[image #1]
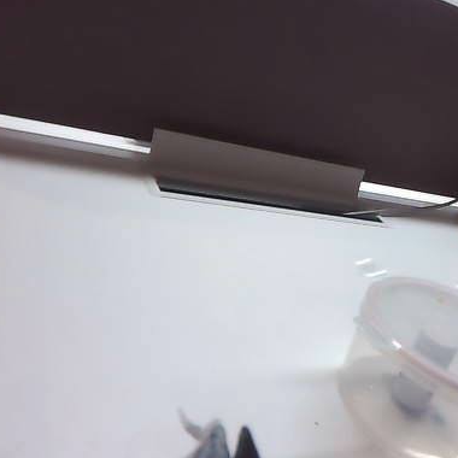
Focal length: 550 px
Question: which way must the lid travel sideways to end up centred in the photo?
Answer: left

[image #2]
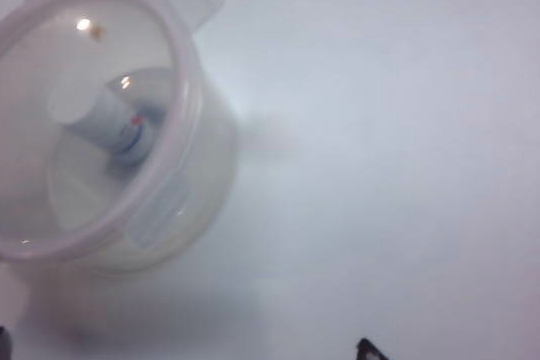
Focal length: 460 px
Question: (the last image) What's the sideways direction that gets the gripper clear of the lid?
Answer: right

